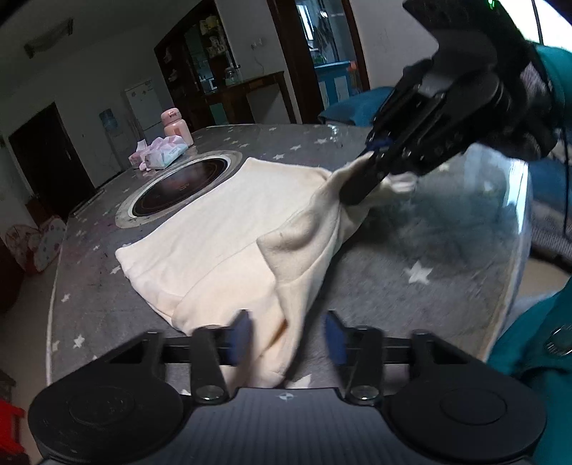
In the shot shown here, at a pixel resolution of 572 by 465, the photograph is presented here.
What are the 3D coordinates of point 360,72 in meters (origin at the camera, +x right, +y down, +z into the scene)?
(0.596, -1.451, 1.747)

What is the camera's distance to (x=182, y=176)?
1.935 ft

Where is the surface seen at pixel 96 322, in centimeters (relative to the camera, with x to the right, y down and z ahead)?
(-23.6, 8.8, 25.8)

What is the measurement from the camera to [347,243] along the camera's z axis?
0.25 m

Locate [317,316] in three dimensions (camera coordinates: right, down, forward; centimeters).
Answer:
(2.3, 4.9, 19.8)

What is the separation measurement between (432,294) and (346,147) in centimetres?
33.9

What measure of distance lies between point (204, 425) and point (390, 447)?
0.132 feet

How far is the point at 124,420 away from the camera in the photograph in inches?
1.63

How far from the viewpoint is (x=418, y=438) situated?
0.04 m

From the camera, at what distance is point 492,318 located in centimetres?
14.7

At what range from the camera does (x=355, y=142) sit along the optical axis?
45.3 centimetres

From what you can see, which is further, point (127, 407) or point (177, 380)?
point (177, 380)

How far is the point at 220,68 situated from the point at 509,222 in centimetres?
382.4

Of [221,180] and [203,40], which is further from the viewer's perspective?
[203,40]

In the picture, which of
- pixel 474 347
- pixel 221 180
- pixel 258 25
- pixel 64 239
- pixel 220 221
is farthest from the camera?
pixel 258 25

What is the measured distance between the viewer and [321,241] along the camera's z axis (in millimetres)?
176

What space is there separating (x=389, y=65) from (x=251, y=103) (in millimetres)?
1882

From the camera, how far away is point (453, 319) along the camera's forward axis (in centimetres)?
16.0

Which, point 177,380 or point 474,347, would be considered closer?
point 474,347

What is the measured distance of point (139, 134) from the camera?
12.327 ft

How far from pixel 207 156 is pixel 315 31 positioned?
3.70 meters

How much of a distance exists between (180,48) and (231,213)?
4.73m

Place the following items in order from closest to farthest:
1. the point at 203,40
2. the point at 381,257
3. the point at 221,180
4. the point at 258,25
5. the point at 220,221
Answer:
the point at 381,257 < the point at 220,221 < the point at 221,180 < the point at 258,25 < the point at 203,40
